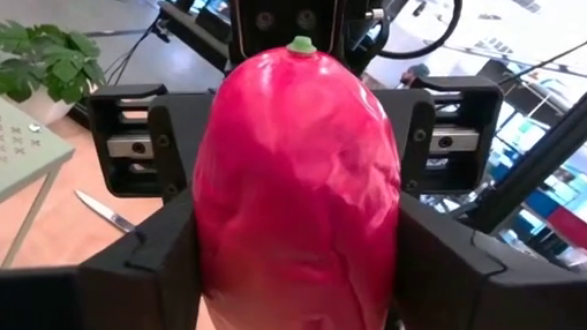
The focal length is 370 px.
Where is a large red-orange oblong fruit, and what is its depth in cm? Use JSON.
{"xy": [295, 184], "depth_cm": 7.4}
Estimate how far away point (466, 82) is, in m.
0.170
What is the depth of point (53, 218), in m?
0.413
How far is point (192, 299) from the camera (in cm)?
8.2
